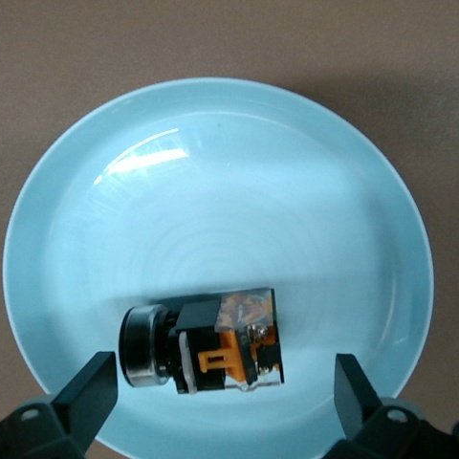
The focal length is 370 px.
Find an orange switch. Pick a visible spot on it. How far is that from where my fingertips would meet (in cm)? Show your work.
Where the fingertips would meet: pixel (225, 373), depth ≈ 16.4 cm
Orange switch: pixel (203, 344), depth ≈ 14.1 cm
Ahead = object depth - fingertip depth = 14.1 - 16.4 = -2.3 cm
Right of the fingertips ≈ -0.7 cm
Down from the fingertips ≈ -2.0 cm
Total distance = √(ahead² + right² + down²) = √((-2.3)² + (-0.7)² + (-2.0)²) = 3.1 cm
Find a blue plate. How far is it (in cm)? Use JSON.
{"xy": [216, 154], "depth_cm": 15.6}
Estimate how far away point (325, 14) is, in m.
0.147
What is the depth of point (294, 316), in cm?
17.5
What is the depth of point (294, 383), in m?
0.184
